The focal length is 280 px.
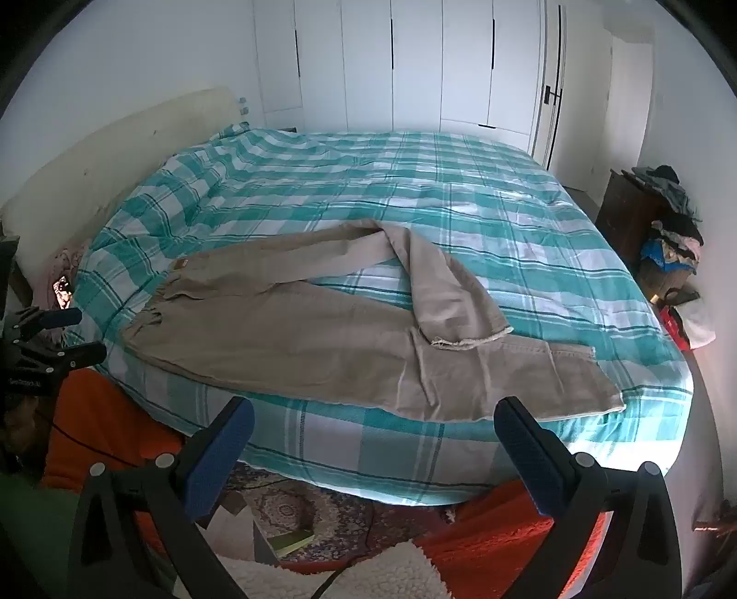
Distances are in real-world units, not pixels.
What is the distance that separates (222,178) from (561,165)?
2.941m

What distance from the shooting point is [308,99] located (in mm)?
1840

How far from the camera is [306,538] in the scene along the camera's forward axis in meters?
0.508

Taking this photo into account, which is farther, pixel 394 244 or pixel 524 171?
pixel 524 171

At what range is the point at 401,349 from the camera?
408 millimetres

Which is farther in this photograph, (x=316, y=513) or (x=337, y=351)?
(x=316, y=513)

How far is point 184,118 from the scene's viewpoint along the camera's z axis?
3.197 ft

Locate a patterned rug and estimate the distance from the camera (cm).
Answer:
(295, 507), 64.0 cm

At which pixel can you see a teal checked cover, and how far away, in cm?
(461,208), 74.2 cm

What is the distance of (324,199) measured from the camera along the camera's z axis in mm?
818

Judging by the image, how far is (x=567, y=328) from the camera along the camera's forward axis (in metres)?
0.439

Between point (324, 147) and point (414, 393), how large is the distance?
54.23 inches

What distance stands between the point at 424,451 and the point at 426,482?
0.055 m

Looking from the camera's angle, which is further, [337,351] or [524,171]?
[524,171]

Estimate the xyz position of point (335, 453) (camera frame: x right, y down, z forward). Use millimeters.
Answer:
(-49, 181, 341)

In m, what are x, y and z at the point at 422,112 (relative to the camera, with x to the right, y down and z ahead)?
(0.404, -1.652, 1.831)

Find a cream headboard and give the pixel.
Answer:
(115, 152)

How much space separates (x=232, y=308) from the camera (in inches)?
19.91

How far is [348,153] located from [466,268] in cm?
98.5

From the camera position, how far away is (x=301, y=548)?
0.555 metres
